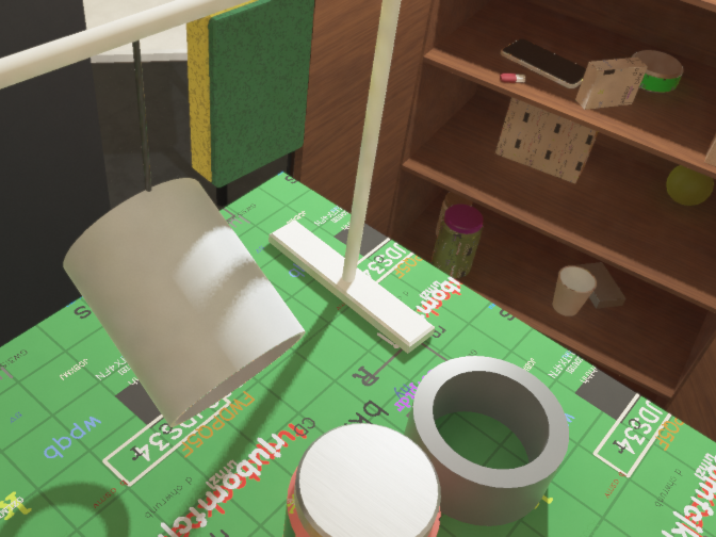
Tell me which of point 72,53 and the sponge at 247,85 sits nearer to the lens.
Point 72,53 is closest.
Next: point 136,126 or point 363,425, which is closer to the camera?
Point 363,425, by the look of it.
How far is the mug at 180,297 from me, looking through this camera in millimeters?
403 mm.
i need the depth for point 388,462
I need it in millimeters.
The camera is 416 mm from point 388,462.
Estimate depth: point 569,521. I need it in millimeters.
It's about 529 mm away.
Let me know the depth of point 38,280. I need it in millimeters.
Estimated at 1013 mm.
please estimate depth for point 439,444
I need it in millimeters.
502 mm.
